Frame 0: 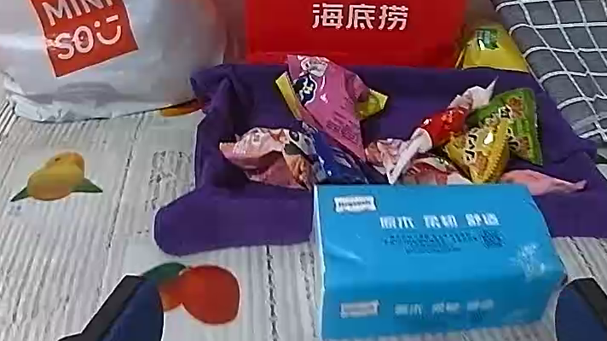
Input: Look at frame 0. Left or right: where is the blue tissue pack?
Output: right
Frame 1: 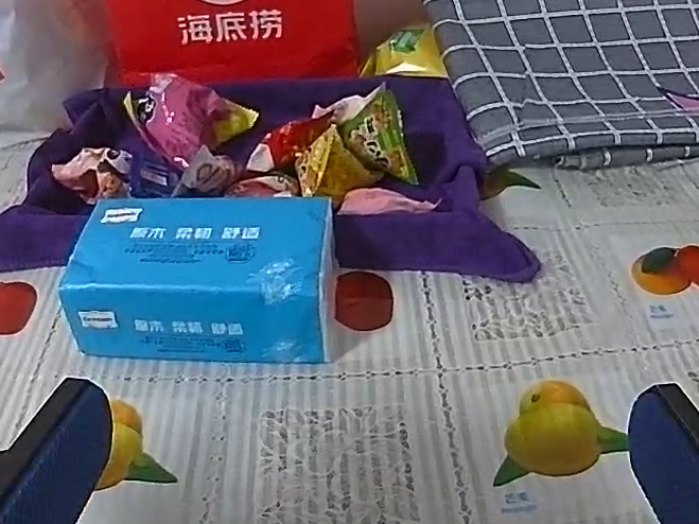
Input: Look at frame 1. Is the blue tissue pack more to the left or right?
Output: left
